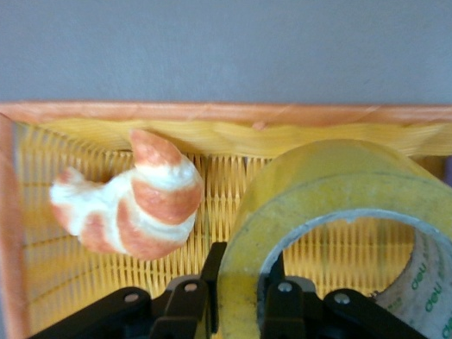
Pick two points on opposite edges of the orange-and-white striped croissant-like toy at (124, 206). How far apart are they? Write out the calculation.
True size ≈ 9.5 cm
Opposite edges: (73, 236), (195, 167)
Apparent size = √((195 − 73)² + (236 − 167)²) = 140 px
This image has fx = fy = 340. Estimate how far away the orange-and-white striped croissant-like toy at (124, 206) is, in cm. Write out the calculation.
Depth = focal length × true size ÷ apparent size = 340 × 9.5 ÷ 140 = 23.1 cm
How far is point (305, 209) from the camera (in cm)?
11.4
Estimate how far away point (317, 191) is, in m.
0.112
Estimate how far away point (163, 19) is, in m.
0.247
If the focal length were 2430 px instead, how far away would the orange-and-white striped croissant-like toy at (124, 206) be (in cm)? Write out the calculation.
Depth = focal length × true size ÷ apparent size = 2430 × 9.5 ÷ 140 = 164.9 cm
